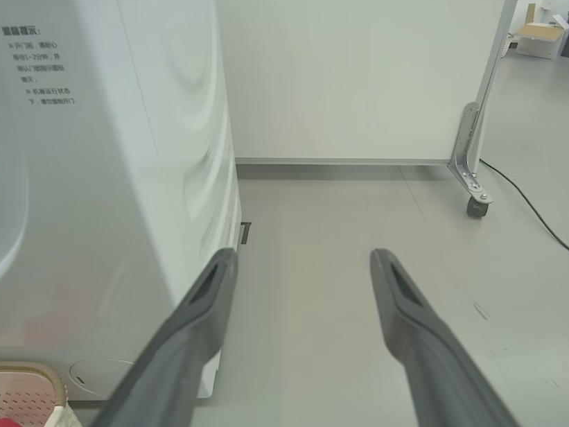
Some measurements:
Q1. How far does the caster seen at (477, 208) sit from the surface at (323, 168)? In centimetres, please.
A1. It's about 40.6 cm.

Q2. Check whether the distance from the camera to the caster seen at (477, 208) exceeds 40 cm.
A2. Yes.

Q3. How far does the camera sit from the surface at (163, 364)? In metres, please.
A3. It's about 0.063 m away.

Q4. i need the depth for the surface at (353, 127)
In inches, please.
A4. 32.7 in or so.

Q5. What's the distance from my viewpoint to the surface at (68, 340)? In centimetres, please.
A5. The surface at (68, 340) sits about 34.0 cm away.

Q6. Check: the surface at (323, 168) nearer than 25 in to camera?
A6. No.

